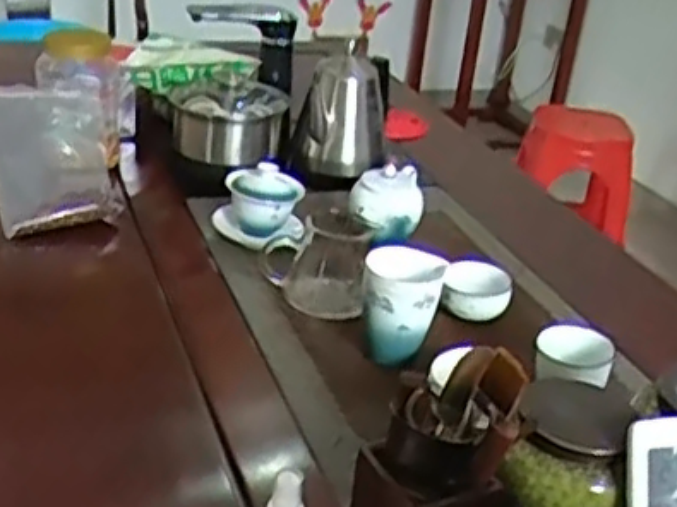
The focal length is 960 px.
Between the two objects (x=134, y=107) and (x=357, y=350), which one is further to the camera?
(x=134, y=107)

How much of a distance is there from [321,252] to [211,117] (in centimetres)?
36.2

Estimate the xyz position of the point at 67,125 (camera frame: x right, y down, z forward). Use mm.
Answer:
(-353, -166, 1237)

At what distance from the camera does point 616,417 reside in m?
0.664

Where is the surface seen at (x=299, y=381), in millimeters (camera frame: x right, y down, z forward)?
(-38, 122, 917)

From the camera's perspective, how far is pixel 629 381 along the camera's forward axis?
1031 mm

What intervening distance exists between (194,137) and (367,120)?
0.253m

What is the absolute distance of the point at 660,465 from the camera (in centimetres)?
63.2

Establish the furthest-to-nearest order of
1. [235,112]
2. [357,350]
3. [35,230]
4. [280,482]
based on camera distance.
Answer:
[235,112]
[35,230]
[357,350]
[280,482]

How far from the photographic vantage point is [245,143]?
131.2 cm

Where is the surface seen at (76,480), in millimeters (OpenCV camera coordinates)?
(-498, 432, 1805)

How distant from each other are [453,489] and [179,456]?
110.8 centimetres

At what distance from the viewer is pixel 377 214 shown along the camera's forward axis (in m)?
1.192

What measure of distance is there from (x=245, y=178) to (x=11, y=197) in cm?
27.6

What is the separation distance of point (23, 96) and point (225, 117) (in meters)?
0.272

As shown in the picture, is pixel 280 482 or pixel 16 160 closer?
pixel 280 482

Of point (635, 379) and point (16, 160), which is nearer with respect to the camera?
point (635, 379)

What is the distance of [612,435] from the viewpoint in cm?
64.4

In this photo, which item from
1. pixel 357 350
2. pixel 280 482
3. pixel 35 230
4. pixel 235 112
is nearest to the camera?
pixel 280 482

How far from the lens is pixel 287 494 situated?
23.39 inches

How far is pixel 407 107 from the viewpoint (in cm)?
170.0

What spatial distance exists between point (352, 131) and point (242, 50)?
20.0cm

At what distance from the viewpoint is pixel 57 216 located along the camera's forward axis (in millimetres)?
1118
